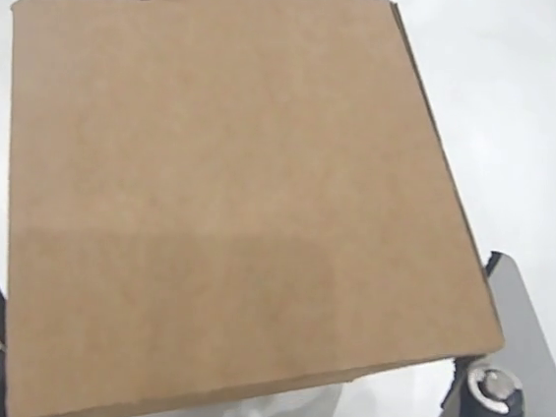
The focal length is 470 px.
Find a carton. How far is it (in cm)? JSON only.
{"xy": [234, 204], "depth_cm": 8.4}
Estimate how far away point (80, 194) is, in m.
0.082
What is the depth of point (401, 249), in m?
0.085
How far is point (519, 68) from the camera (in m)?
0.212
